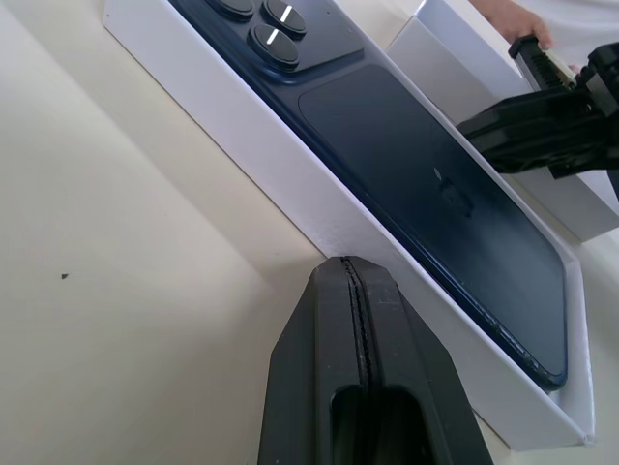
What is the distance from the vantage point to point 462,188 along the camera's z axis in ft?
0.43

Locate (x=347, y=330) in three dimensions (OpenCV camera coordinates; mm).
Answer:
(6, 16, 65)

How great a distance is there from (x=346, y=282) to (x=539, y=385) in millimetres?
58

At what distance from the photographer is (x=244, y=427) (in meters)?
0.07

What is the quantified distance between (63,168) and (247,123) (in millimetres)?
45

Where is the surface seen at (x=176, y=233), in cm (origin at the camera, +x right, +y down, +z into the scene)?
(-3.2, -0.1, 9.1)

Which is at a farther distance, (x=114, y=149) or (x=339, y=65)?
(x=339, y=65)

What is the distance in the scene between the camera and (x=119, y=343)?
0.07m

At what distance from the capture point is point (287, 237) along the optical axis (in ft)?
0.34

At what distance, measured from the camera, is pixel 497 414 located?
0.318ft

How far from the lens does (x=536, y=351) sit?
0.10 meters

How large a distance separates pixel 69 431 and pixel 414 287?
74mm

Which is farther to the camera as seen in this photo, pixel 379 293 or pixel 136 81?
pixel 136 81

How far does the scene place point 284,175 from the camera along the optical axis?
0.10 metres

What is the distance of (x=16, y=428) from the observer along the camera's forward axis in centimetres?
6.1

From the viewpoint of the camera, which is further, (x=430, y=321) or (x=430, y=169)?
(x=430, y=169)

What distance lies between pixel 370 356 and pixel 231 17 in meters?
0.10
